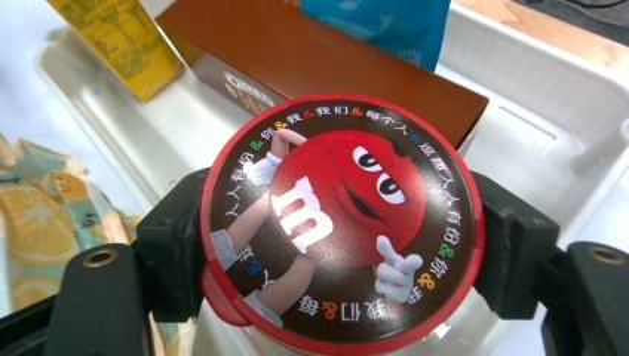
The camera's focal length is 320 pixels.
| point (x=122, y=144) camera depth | 22 cm. |
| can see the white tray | Yes. |
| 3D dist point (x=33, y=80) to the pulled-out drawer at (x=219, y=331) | Pulled-out drawer not visible. |
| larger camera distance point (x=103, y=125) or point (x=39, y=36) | Point (x=39, y=36). |
